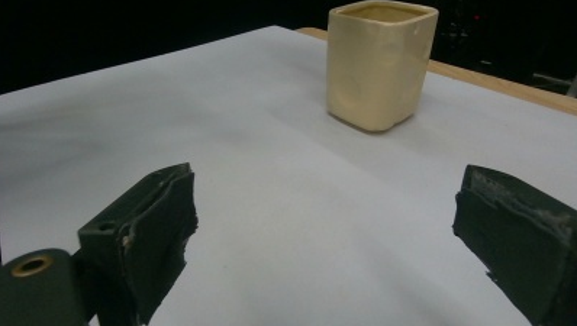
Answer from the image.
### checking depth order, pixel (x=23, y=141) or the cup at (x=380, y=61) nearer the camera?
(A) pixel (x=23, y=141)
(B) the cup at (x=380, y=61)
B

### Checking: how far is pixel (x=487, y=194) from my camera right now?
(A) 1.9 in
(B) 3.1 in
B

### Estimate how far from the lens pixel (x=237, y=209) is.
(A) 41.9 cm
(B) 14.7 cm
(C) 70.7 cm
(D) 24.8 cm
D

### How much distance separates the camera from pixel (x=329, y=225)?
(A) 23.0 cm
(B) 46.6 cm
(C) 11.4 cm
A

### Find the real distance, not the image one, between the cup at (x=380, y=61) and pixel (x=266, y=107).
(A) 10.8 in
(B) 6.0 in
B

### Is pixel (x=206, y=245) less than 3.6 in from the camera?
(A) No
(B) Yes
A

